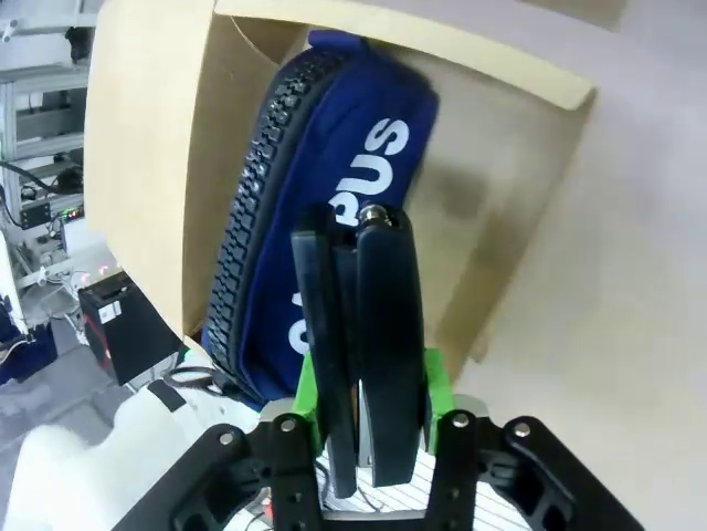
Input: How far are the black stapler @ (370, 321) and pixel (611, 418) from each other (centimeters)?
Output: 22.2 centimeters.
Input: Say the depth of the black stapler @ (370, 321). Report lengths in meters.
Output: 0.112 meters.
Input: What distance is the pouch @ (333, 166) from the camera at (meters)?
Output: 0.186 meters.
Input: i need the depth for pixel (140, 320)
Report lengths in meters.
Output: 1.825 meters.
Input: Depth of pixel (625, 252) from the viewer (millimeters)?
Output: 188 millimeters.
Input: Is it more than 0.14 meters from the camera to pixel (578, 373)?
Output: Yep.
